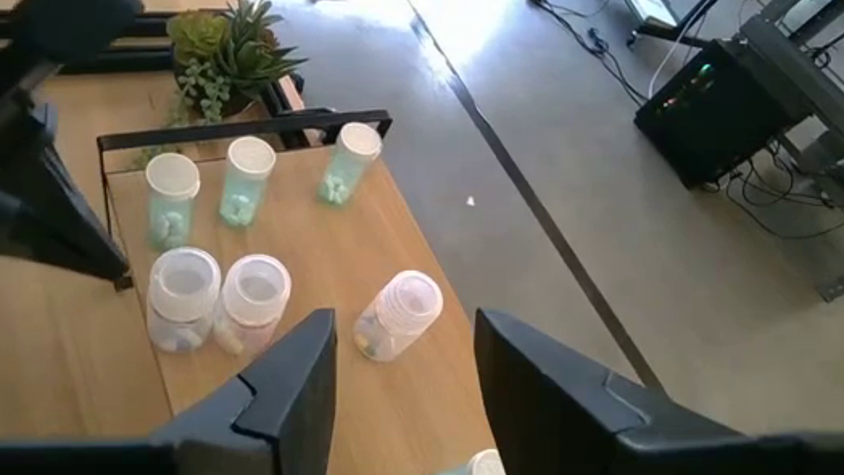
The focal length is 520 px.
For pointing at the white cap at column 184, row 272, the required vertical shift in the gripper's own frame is down.
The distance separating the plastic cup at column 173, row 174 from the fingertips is 20 cm.
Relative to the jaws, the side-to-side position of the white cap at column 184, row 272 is 10 cm left.
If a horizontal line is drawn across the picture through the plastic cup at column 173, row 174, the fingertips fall below it.
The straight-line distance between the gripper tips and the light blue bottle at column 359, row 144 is 23 cm.
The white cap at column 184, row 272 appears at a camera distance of 25 cm.
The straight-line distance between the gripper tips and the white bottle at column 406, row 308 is 17 cm.
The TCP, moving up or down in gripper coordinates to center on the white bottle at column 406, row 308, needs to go 8 cm down.
